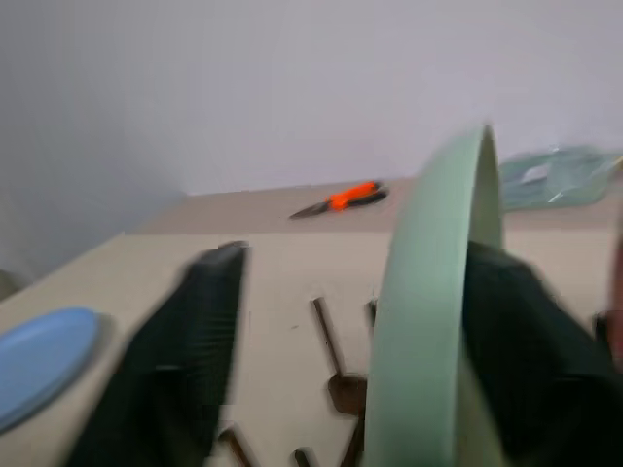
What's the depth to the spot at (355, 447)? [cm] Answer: 24.2
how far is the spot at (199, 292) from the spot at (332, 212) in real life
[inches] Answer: 21.4
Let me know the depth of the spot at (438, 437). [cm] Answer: 7.0
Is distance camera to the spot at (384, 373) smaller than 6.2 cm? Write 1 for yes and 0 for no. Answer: 0
